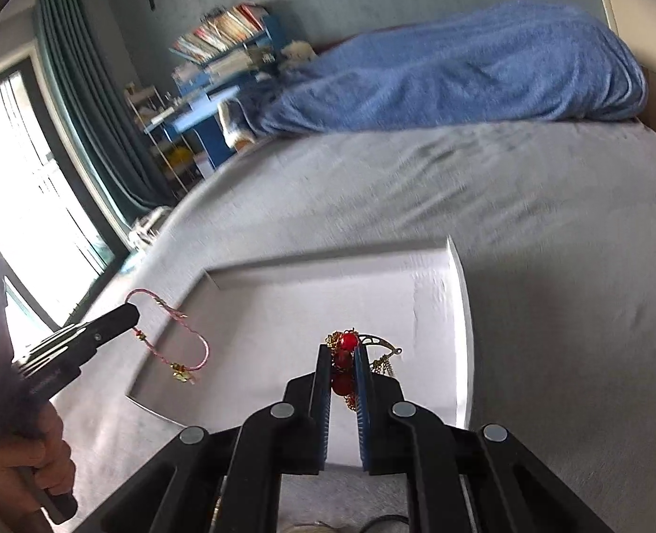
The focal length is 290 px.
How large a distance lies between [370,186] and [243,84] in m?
1.074

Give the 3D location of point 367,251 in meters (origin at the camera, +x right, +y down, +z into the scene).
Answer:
(0.036, -0.014, 0.266)

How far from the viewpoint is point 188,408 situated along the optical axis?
0.744 feet

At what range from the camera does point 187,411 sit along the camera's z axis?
22.5 cm

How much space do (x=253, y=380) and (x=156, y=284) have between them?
1.056 ft

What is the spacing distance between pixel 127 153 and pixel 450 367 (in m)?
2.179

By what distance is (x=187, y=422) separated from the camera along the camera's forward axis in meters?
0.215

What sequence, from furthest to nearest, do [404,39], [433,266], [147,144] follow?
1. [147,144]
2. [404,39]
3. [433,266]

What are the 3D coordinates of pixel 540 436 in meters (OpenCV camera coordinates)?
(0.131, 0.103, 0.120)

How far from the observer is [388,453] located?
5.8 centimetres

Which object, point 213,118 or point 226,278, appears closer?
point 226,278

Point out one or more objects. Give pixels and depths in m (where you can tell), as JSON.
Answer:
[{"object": "shallow white tray", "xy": [267, 272], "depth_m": 0.316}, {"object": "pink cord bracelet", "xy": [192, 348]}]

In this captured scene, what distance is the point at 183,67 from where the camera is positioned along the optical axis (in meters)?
1.336

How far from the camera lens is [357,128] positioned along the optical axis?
2.573ft

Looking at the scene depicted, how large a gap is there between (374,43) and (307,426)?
113.7 centimetres

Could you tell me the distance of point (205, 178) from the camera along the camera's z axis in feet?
6.159

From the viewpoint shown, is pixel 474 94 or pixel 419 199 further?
pixel 474 94

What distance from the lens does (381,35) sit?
0.796m
